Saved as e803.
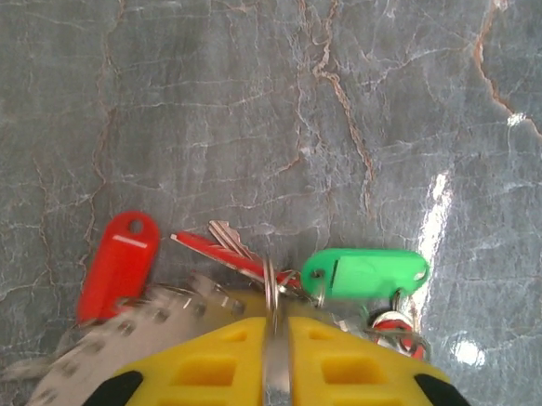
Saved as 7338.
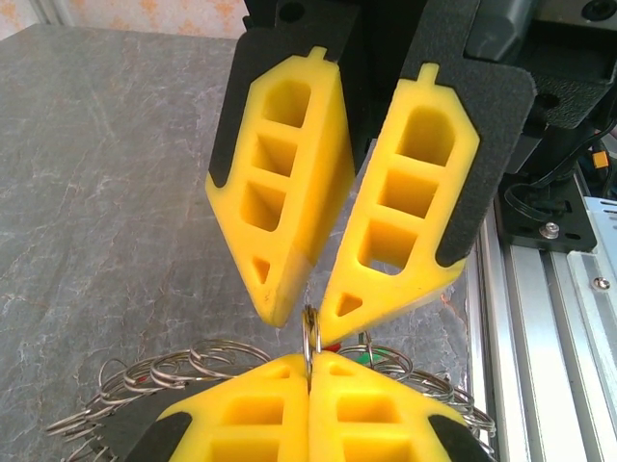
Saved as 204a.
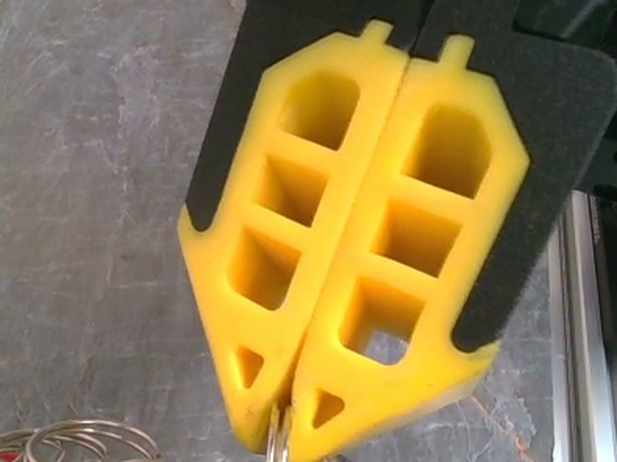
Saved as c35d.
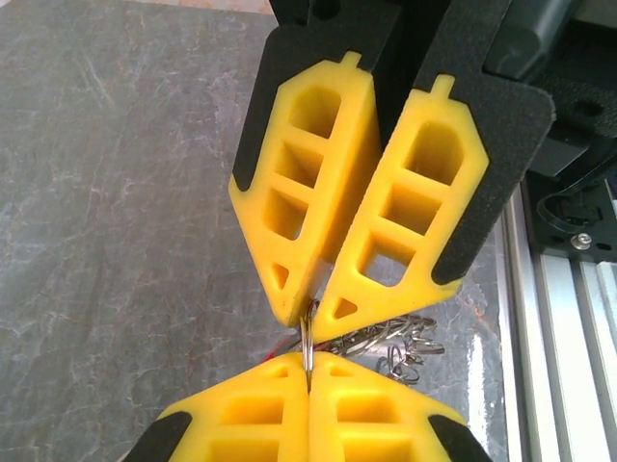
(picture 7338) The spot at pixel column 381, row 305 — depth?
roughly 0.081 m
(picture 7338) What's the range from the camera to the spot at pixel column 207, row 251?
roughly 0.303 m
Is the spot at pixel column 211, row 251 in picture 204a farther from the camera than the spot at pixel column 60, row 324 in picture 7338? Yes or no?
no
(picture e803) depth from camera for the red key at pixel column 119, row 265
roughly 0.135 m
